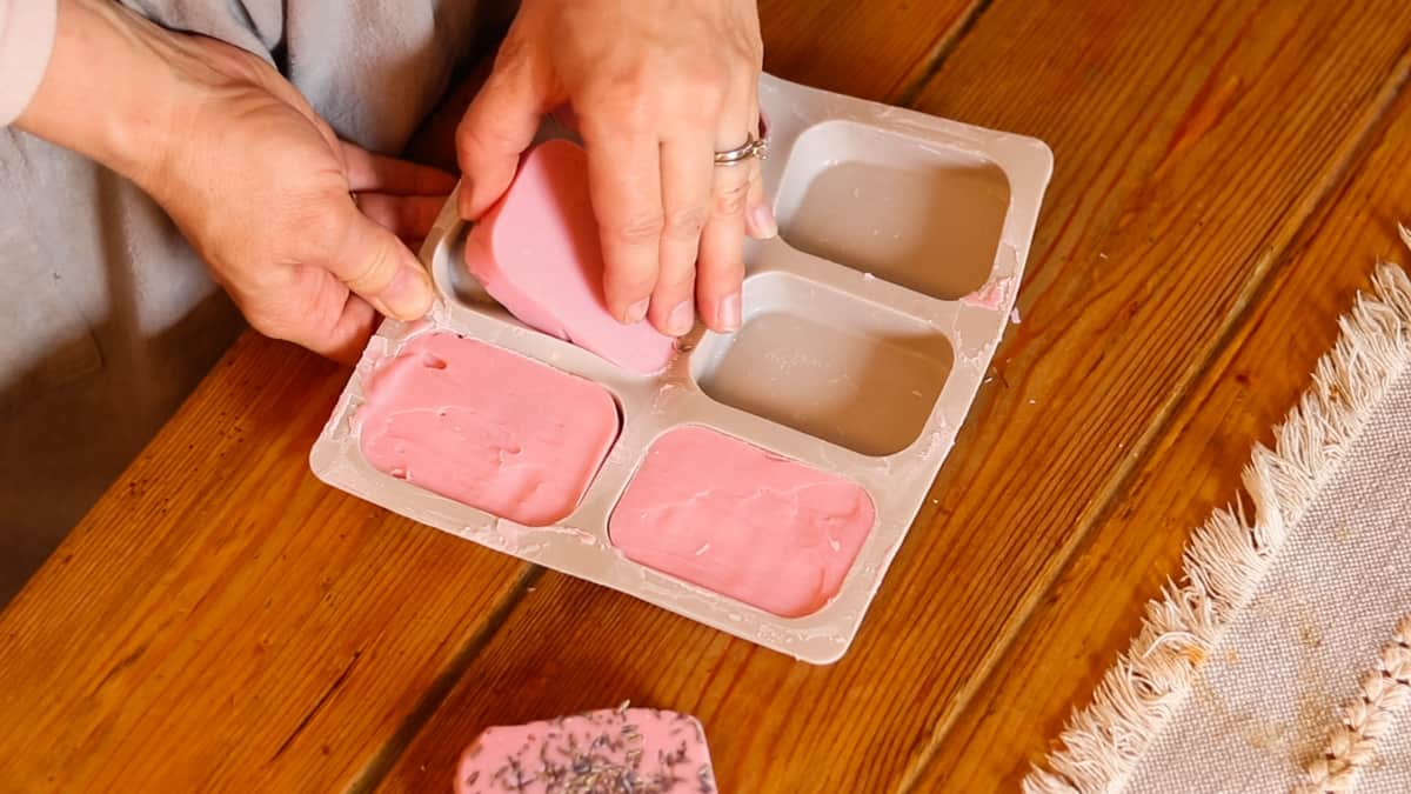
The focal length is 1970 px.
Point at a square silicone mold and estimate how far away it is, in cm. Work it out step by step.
Location: (796, 353)
Endpoints: (457, 534), (1050, 173)
Span in pixels = sqrt((1050 - 457)^2 + (534 - 173)^2) = 694 px
Physical span ≈ 21.5 cm
Distance from the camera = focal length * physical span / span in pixels = 1970 * 21.5 / 694 = 61.0 cm
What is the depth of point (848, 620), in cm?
55.8
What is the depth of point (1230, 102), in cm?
64.4
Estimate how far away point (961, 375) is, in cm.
59.1
